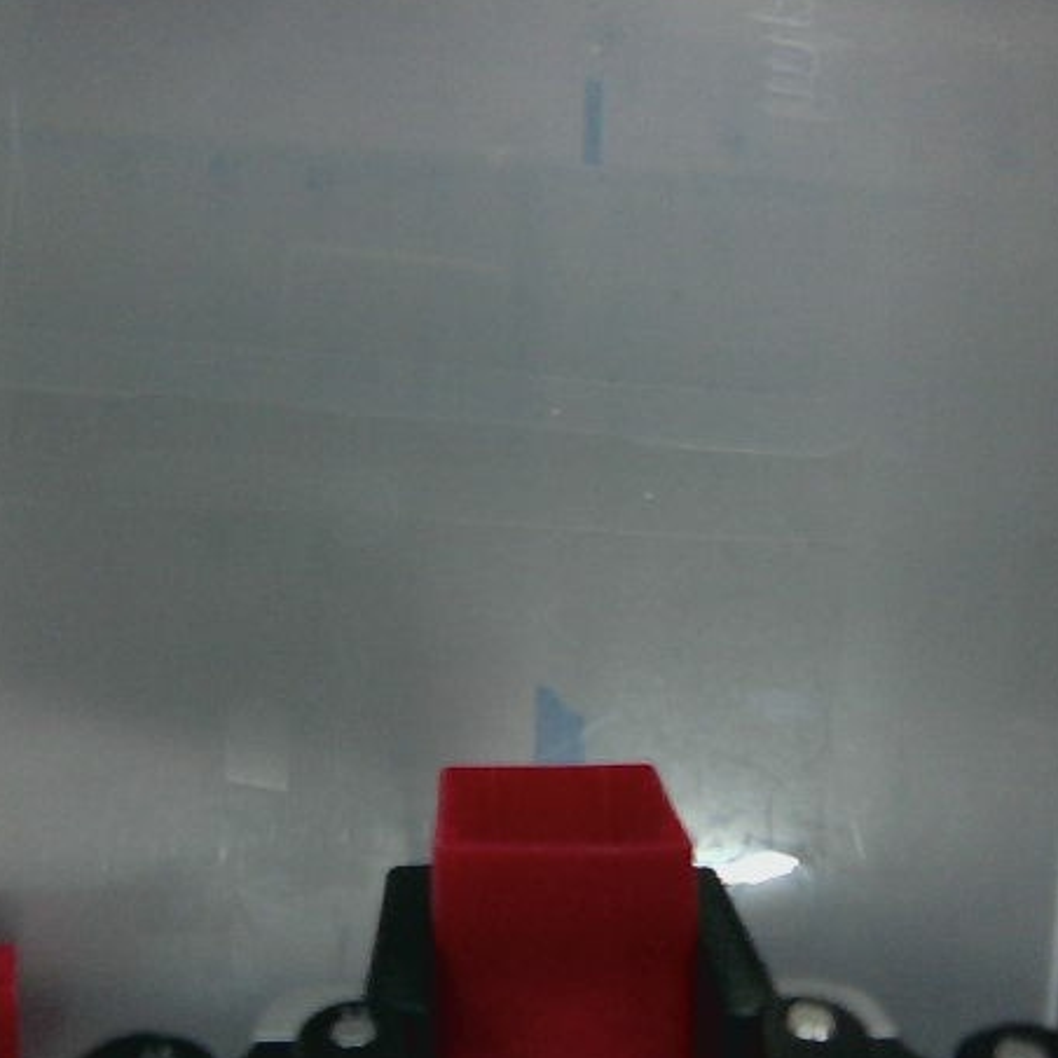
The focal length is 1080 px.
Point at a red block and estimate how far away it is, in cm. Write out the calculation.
Pixel: (562, 878)
Edges: (434, 928), (696, 928)
Size in pixels = 696 − 434 = 262 px
Actual size ≈ 3.2 cm
Distance = focal length × actual size ÷ size in pixels = 1080 × 3.2 ÷ 262 = 13.2 cm
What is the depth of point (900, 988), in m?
0.226
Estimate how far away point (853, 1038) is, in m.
0.111
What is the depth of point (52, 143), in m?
0.213
